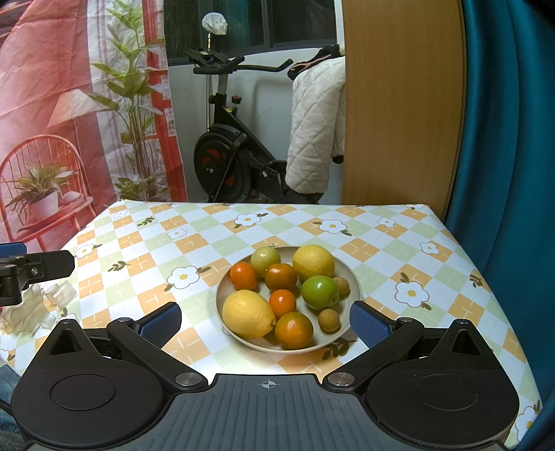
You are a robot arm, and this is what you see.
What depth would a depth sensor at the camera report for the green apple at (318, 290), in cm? 31.5 centimetres
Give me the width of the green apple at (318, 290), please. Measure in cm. 4.6 centimetres
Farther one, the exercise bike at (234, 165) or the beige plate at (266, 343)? the exercise bike
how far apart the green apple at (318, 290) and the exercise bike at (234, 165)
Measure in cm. 117.8 centimetres
